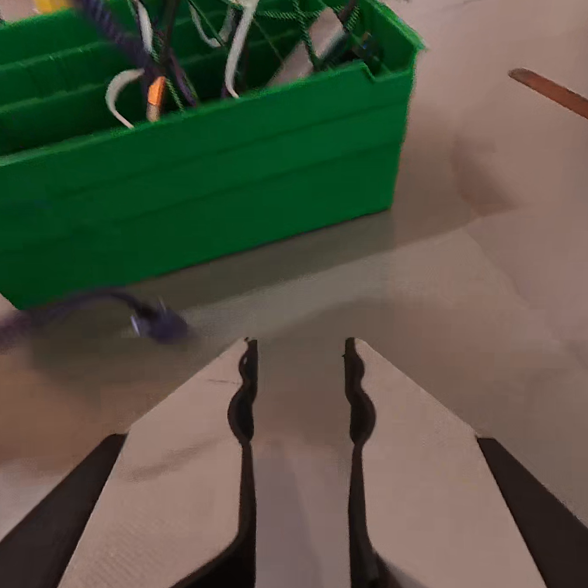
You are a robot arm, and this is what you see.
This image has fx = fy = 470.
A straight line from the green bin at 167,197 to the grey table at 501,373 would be 21 centimetres long.
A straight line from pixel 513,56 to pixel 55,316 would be 46 centimetres long.
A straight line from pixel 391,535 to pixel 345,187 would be 28 centimetres long.
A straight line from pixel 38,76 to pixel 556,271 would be 41 centimetres long.
